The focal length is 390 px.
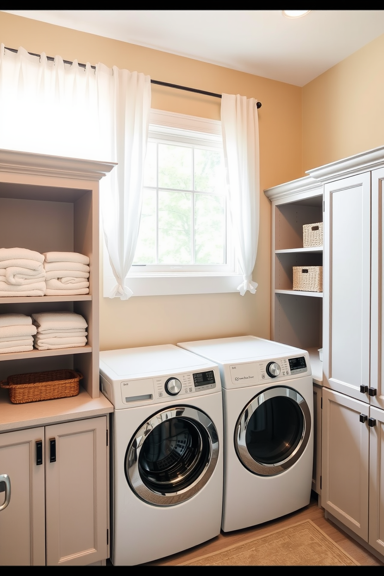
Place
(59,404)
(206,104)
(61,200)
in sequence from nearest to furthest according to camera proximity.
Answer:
1. (59,404)
2. (61,200)
3. (206,104)

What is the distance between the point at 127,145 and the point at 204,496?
1.93 metres

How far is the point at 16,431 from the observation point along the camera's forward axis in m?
1.58

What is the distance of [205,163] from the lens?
106 inches

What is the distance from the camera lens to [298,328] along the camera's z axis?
116 inches

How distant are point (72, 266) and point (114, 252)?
42 centimetres

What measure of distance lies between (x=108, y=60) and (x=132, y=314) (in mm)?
1508

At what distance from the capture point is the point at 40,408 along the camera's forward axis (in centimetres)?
171

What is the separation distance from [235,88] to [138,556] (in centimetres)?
284

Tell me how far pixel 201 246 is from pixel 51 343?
1.28 meters

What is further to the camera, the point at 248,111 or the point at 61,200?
the point at 248,111

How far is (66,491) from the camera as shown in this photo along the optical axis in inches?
65.7

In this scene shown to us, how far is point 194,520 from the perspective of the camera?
6.23 feet

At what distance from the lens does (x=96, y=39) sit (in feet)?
7.40

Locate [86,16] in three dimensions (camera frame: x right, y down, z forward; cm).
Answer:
(-56, -145, 208)

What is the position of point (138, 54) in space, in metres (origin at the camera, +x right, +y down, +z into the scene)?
(-0.32, -1.42, 2.37)

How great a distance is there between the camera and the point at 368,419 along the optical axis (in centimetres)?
190

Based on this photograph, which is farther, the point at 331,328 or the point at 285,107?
the point at 285,107

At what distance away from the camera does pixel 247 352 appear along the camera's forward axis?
227 cm

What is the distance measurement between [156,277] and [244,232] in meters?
0.68

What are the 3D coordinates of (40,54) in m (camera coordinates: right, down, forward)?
(-0.80, -1.24, 2.07)

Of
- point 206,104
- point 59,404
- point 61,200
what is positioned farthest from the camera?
point 206,104

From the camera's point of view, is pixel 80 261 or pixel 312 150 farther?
pixel 312 150
